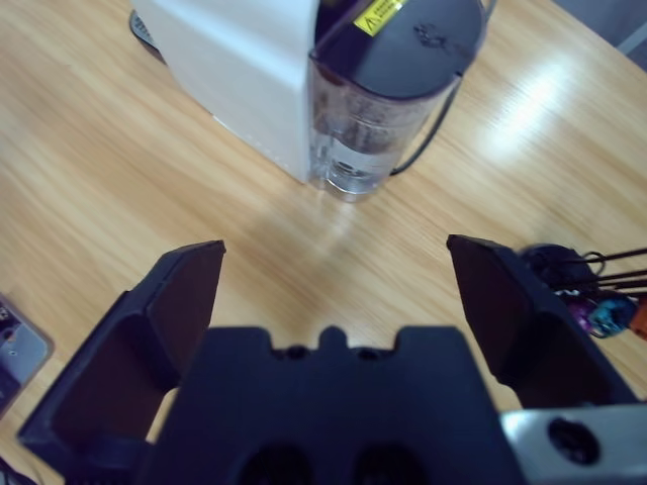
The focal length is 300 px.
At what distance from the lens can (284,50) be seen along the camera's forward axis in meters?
0.164

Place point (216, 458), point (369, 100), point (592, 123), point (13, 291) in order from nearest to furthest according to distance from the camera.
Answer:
point (216, 458) → point (369, 100) → point (13, 291) → point (592, 123)

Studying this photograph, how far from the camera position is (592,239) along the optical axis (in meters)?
0.338

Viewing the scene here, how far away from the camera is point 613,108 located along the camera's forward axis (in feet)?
1.211

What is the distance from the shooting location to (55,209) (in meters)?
0.298

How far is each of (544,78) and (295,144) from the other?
34.3 cm

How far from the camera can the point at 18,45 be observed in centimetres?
32.5

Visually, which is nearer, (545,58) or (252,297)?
(252,297)

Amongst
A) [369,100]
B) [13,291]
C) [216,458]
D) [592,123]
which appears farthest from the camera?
[592,123]

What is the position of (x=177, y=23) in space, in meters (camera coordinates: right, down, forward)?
(-0.109, -0.164, 0.207)

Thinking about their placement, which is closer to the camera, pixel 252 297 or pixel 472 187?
pixel 252 297

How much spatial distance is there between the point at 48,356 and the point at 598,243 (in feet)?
1.915

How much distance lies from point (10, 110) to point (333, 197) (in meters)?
0.367

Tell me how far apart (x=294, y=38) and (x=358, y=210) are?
18.7 cm

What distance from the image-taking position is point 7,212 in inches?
11.56

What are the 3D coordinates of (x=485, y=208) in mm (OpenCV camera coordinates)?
(171, -54, 334)

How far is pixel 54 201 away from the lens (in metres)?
0.299

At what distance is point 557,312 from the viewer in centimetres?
7.1

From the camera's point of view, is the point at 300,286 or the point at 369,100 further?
the point at 300,286

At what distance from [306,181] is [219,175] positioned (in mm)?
92

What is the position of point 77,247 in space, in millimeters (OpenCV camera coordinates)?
(-252, -10, 294)

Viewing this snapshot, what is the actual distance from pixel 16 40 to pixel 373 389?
1.787 ft

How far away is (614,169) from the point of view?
1.165ft
